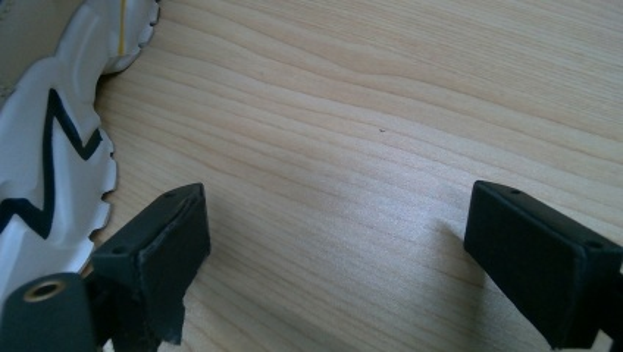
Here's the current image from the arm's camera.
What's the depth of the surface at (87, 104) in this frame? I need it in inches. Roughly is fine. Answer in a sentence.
Relative to the camera, the surface at (87, 104) sits at a depth of 4 inches.
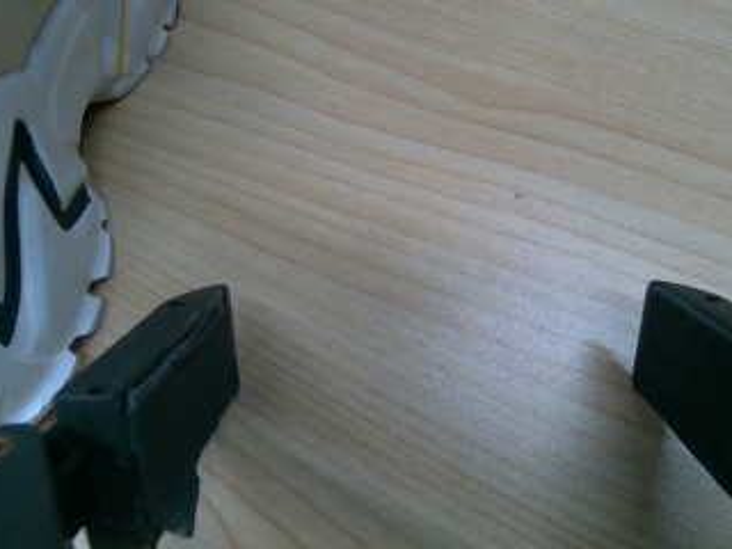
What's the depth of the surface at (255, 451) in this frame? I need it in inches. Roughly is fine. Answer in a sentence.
Relative to the camera, the surface at (255, 451) sits at a depth of 4 inches.
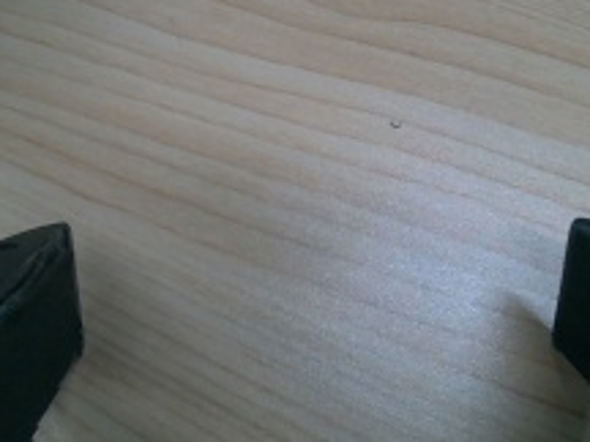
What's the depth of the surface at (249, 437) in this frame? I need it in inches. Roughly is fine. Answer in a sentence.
Relative to the camera, the surface at (249, 437) sits at a depth of 4 inches.
